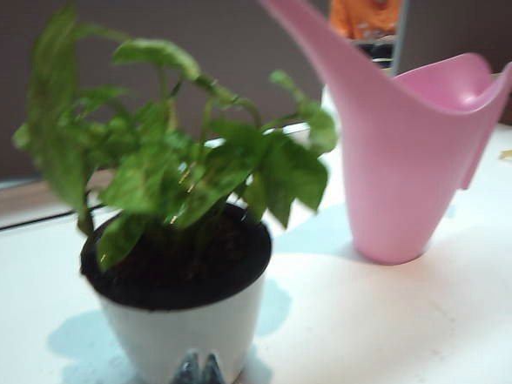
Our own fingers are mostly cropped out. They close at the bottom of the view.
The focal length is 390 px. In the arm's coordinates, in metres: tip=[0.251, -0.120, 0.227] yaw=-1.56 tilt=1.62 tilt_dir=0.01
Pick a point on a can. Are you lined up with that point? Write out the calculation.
Can: pixel (407, 174)
Where the gripper would land, going straight down: below the picture
Offset right in the picture: about 0.166 m
Offset up in the picture: about 0.291 m
Picture right, in the arm's axes = (cos(yaw), sin(yaw)) = (cos(-1.56), sin(-1.56)) = (0.011, -1.000)
Picture up, in the arm's axes = (-sin(yaw), cos(yaw)) = (1.000, 0.011)
Move = offset right * picture right + offset up * picture up = 0.166 * (0.011, -1.000) + 0.291 * (1.000, 0.011) = (0.293, -0.163) m
Goal = tip + move = (0.251, -0.120) + (0.293, -0.163) = (0.544, -0.283) m
Distance to move = sqrt(0.293^2 + (-0.163)^2) = 0.335 m
Lined up (within 0.02 m)? 0.335 >= 0.02, so no
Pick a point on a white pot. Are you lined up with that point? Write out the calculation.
White pot: pixel (183, 334)
Where the gripper would land, going straight down: below the picture
Offset right in the picture: about -0.032 m
Offset up in the picture: about 0.116 m
Picture right, in the arm's axes = (cos(yaw), sin(yaw)) = (cos(-1.56), sin(-1.56)) = (0.011, -1.000)
Picture up, in the arm's axes = (-sin(yaw), cos(yaw)) = (1.000, 0.011)
Move = offset right * picture right + offset up * picture up = -0.032 * (0.011, -1.000) + 0.116 * (1.000, 0.011) = (0.116, 0.033) m
Goal = tip + move = (0.251, -0.120) + (0.116, 0.033) = (0.367, -0.087) m
Distance to move = sqrt(0.116^2 + 0.033^2) = 0.121 m
Lined up (within 0.02 m)? 0.121 >= 0.02, so no
